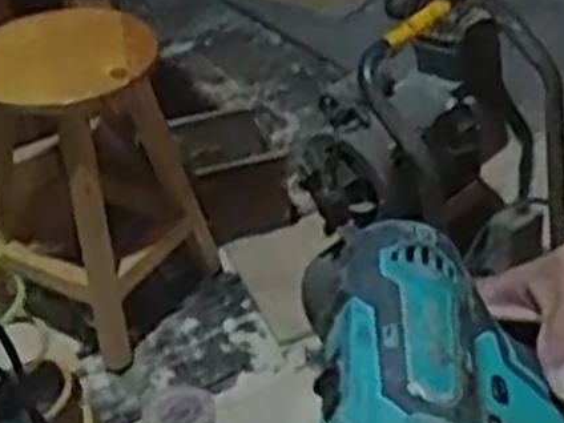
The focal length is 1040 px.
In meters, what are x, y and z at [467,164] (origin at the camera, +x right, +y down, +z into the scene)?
(0.265, -0.067, 1.492)

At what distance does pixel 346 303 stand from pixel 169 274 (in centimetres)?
152.2

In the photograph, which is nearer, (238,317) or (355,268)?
(355,268)

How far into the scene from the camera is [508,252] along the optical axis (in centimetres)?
146.1

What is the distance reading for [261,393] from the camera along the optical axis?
1.660 metres

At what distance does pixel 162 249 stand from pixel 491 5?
68.9 cm

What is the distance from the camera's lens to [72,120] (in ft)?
5.000

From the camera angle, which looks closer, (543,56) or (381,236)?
(381,236)

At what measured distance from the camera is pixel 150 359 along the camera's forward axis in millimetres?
1748

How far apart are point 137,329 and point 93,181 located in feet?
1.371

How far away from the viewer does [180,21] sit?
259.7cm

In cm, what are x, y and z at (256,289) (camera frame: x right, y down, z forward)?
(-4.8, 14.3, 190.9)

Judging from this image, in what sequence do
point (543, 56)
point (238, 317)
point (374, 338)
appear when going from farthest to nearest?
1. point (238, 317)
2. point (543, 56)
3. point (374, 338)

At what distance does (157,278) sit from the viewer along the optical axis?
183.8cm

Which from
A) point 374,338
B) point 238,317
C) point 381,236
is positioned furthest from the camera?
point 238,317

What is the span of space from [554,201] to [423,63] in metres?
0.271

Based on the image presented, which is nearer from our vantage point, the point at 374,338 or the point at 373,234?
the point at 374,338

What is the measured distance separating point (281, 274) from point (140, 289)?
11.29 inches

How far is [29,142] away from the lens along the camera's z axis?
1.813 m

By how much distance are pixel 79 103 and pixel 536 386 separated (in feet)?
4.087

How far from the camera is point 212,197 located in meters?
1.843

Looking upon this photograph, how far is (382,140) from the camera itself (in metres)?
1.399

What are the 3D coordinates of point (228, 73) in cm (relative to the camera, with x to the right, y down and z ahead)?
(-12.5, -31.9, 241.5)
